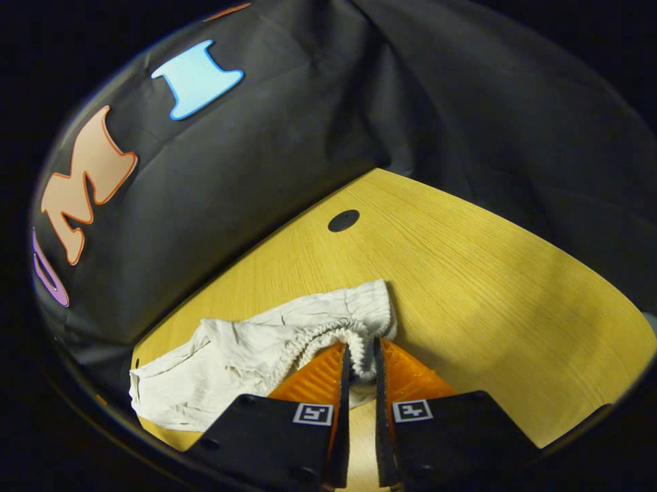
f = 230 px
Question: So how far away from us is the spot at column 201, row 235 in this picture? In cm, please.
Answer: roughly 40.5 centimeters

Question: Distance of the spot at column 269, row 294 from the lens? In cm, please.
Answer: roughly 30.0 centimeters

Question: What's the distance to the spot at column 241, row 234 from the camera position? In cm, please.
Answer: roughly 43.8 centimeters

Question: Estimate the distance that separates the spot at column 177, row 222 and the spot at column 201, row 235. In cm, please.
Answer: roughly 6.4 centimeters

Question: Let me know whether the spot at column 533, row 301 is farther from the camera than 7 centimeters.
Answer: yes

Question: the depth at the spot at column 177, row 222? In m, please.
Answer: roughly 0.373 meters

